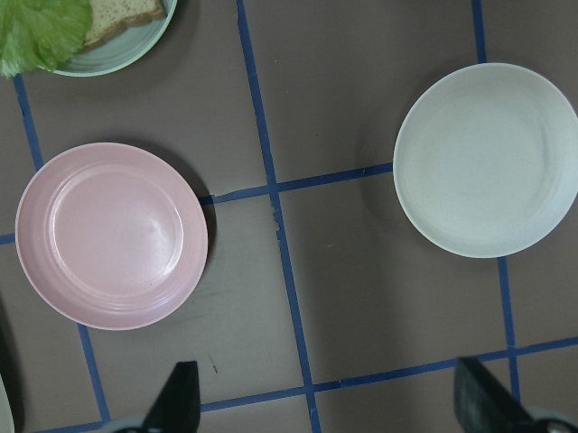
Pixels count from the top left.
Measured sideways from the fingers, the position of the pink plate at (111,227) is 21 centimeters left.
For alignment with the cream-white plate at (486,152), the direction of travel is right.
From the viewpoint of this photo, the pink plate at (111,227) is 46 centimeters away.
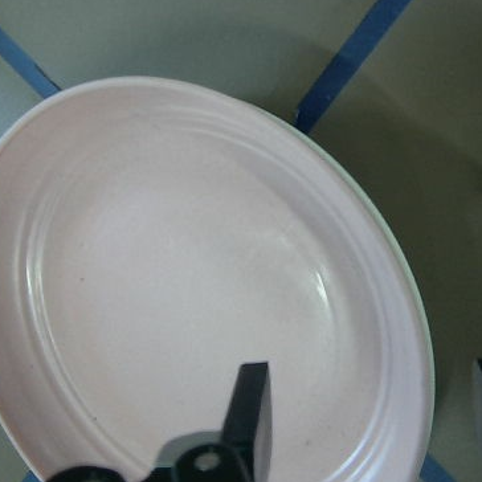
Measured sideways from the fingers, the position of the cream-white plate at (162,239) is 8 centimeters left.
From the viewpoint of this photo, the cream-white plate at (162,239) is 25 centimeters away.
